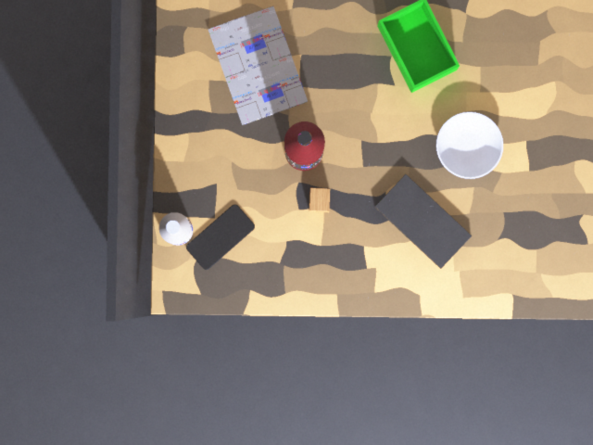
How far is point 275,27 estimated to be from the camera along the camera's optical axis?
3494 millimetres

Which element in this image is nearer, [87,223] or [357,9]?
[357,9]

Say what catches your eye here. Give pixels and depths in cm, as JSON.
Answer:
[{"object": "bottle", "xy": [175, 228], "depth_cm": 334.1}]

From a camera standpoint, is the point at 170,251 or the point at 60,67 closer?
the point at 170,251

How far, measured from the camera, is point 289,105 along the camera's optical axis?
348.6 cm

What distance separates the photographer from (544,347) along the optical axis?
13.397 ft

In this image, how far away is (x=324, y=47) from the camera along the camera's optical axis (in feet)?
11.50

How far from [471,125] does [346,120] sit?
28.5cm

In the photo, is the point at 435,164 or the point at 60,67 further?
the point at 60,67

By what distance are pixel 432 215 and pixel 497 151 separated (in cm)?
20.8

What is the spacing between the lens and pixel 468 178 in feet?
11.31

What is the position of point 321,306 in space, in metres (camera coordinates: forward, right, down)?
(3.477, 0.056, 0.192)

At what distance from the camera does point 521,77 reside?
137.87 inches

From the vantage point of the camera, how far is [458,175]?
3449 millimetres

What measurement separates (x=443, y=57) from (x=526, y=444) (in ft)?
3.81

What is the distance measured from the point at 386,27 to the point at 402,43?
5.2cm

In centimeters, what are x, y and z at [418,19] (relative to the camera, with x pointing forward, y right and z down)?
(350.5, 28.1, -47.0)

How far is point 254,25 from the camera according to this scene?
11.465ft
